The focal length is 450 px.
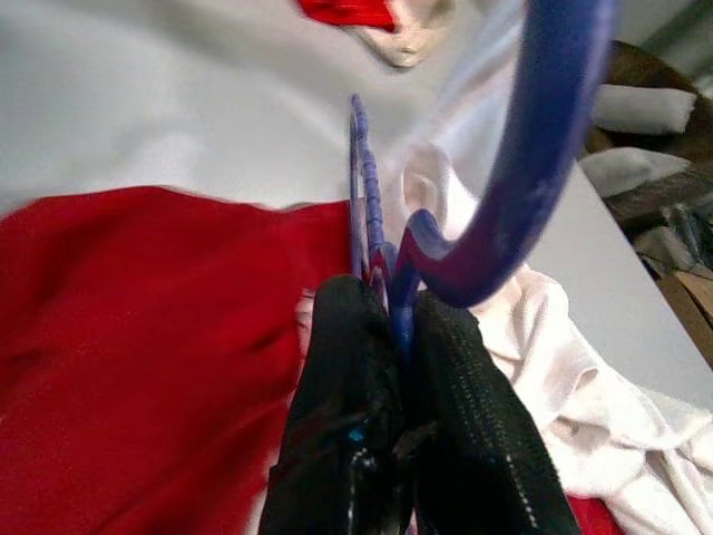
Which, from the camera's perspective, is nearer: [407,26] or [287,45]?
[287,45]

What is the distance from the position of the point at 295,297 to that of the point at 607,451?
0.617 ft

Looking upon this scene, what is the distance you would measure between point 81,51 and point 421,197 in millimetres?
233

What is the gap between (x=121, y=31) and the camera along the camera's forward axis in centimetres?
31.3

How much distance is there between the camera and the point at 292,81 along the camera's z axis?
38.7 cm

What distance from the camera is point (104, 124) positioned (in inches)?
10.56

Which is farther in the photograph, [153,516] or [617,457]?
[617,457]

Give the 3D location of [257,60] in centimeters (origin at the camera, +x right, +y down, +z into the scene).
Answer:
(-8.1, -17.0, 37.7)

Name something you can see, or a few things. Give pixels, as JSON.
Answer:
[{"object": "blue hanger", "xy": [380, 222]}]

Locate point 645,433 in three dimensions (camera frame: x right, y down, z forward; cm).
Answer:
(17.1, 9.8, 26.8)

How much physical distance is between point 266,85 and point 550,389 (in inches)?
11.86

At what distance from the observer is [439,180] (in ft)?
0.83

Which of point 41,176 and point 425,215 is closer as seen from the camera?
point 425,215

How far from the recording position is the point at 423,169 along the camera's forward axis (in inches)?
10.42

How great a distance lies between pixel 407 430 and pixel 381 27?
52.0 centimetres

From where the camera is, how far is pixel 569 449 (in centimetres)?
23.9

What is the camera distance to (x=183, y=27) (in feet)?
1.15

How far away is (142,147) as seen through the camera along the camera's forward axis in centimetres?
27.3
